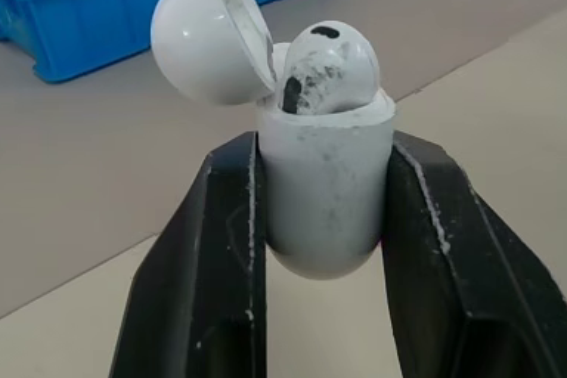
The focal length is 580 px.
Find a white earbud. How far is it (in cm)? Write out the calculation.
Location: (330, 70)
Opposite edges: (284, 67), (378, 67)
Size in the image = 378 - 284 = 94 px
Real size ~ 1.3 cm
Depth = focal length * real size / size in the image = 580 * 1.3 / 94 = 8.0 cm
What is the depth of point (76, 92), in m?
0.441
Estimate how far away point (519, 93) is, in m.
0.322
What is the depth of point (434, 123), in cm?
30.9
